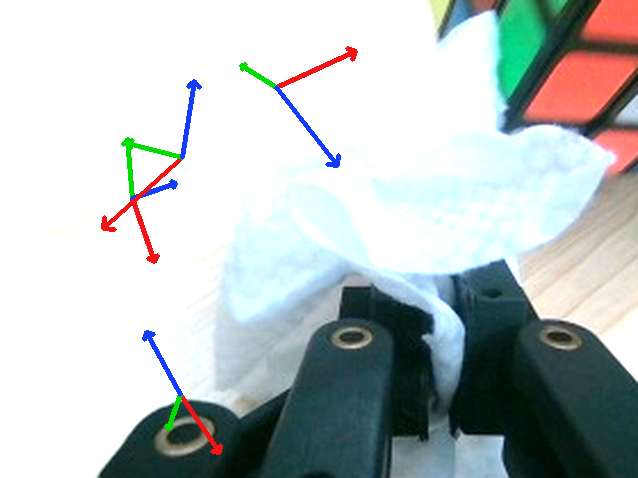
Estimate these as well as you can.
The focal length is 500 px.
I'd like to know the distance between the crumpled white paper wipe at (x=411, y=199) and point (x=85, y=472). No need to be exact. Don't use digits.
Ninety-six millimetres
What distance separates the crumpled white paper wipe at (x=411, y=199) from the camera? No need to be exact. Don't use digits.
Eighty-one millimetres
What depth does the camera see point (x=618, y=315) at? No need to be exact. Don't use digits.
One hundred twenty-five millimetres
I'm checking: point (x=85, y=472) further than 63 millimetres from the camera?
Yep
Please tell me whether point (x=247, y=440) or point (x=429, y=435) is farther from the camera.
Point (x=429, y=435)
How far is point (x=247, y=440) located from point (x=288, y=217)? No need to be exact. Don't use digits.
Forty-one millimetres
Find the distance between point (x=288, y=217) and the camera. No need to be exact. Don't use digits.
Ninety-three millimetres
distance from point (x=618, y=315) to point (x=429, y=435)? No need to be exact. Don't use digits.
Seventy-five millimetres
